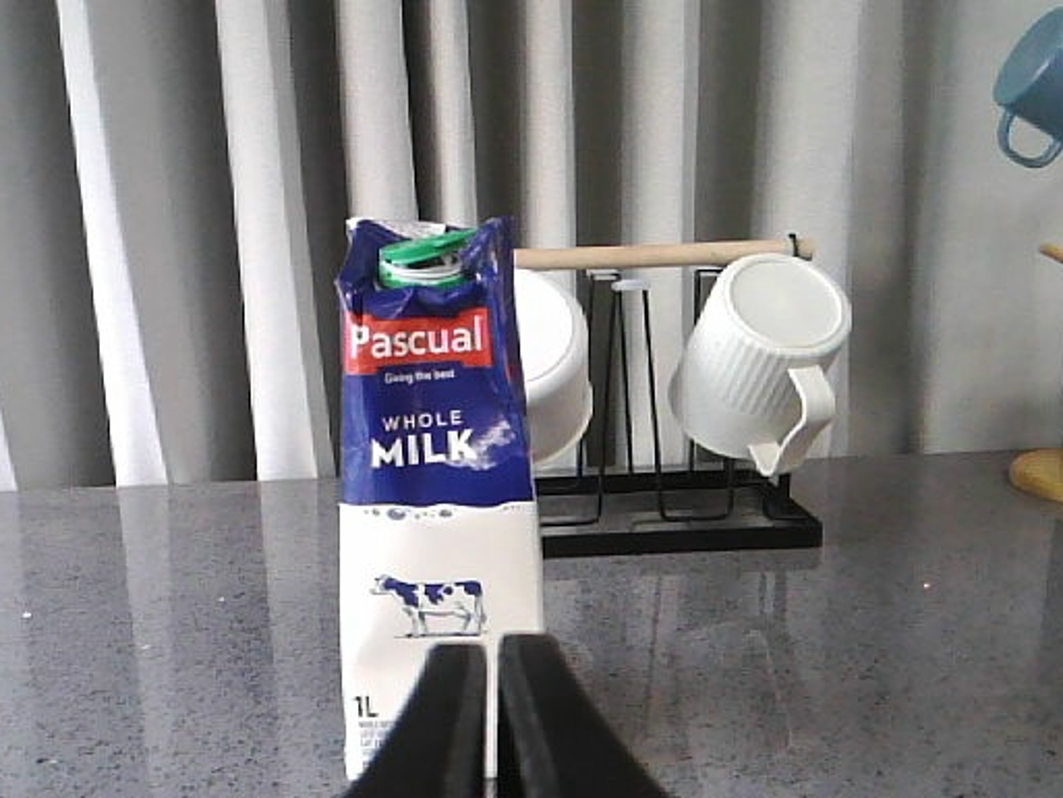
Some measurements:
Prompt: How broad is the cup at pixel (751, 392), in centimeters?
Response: It measures about 8.3 centimeters.

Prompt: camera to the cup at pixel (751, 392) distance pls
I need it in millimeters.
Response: The cup at pixel (751, 392) sits about 557 millimeters away.

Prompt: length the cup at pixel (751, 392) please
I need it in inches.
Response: It's about 4.6 inches long.

